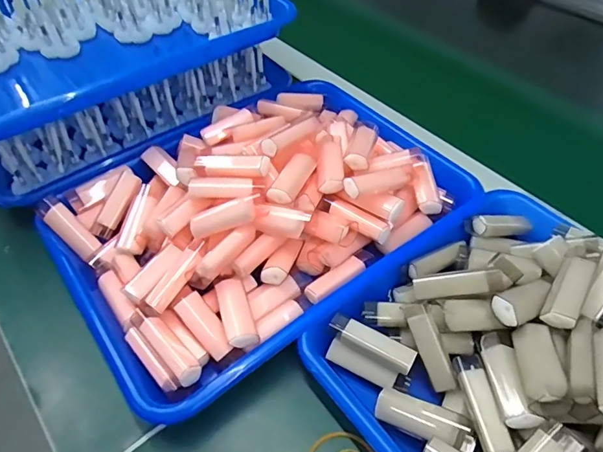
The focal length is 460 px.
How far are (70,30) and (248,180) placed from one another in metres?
0.273

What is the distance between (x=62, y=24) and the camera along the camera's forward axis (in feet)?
1.524

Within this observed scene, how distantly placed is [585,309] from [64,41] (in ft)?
1.643

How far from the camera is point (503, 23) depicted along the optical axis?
1522 mm

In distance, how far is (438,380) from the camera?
31.0 cm

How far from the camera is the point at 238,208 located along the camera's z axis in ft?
1.150

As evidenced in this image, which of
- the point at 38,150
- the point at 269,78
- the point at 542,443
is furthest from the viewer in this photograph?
the point at 269,78

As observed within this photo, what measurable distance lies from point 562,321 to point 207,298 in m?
0.244

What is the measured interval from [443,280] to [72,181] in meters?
0.332

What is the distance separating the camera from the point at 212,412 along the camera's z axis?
1.084 ft

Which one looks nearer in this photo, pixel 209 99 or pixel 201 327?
pixel 201 327

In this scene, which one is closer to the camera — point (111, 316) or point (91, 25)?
point (111, 316)

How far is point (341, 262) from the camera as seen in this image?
14.57 inches

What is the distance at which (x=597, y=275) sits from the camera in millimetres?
314

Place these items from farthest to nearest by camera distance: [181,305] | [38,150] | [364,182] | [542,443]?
[38,150] → [364,182] → [181,305] → [542,443]

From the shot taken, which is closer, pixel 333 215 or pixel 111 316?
pixel 111 316

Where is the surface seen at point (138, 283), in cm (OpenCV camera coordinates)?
(-12.2, 4.3, 34.4)

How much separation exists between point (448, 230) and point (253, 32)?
0.910ft

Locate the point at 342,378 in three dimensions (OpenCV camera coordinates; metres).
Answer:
(0.028, 0.106, 0.324)

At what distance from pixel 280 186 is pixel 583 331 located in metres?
0.229

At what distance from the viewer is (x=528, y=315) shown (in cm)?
30.8

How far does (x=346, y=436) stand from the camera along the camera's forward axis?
308 mm

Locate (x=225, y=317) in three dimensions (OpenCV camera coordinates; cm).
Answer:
(-5.4, 6.5, 32.9)
